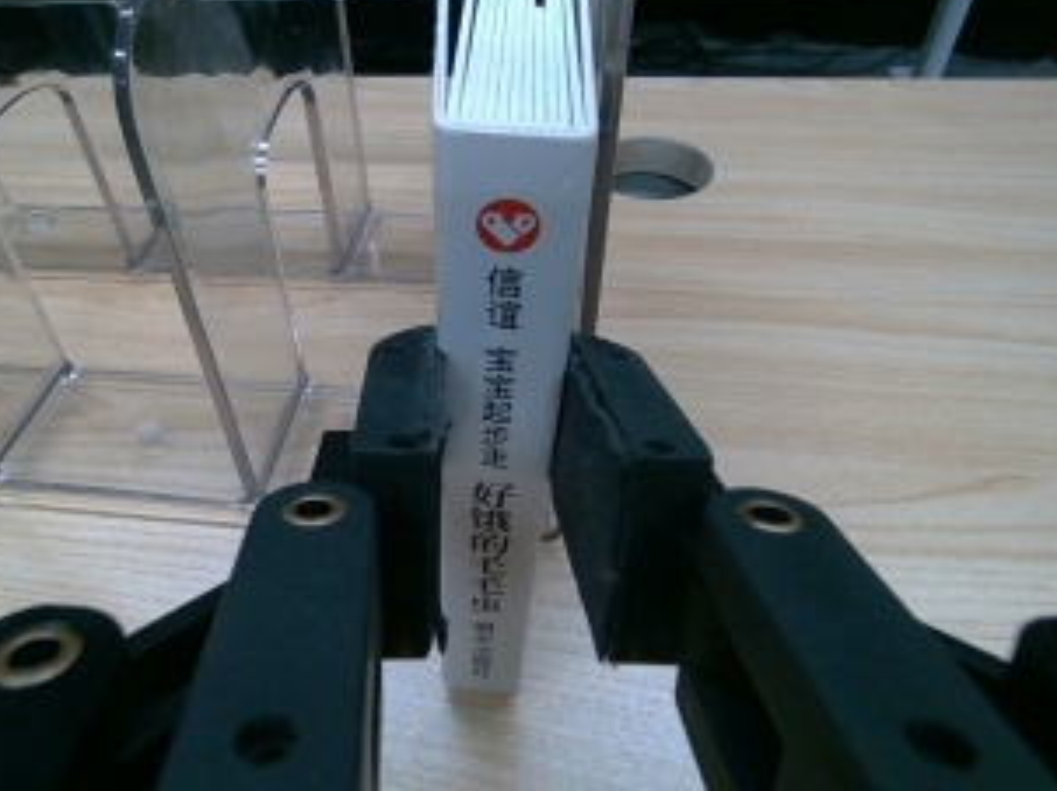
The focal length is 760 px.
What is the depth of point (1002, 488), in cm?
19.3
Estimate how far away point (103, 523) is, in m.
0.205
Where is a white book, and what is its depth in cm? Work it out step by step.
Pixel: (491, 187)
Edges: (439, 320), (575, 320)
Apparent size = 575 - 439 = 136 px
Physical size ~ 1.5 cm
Distance from the camera = focal length * physical size / apparent size = 760 * 1.5 / 136 = 8.4 cm
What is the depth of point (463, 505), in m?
0.106
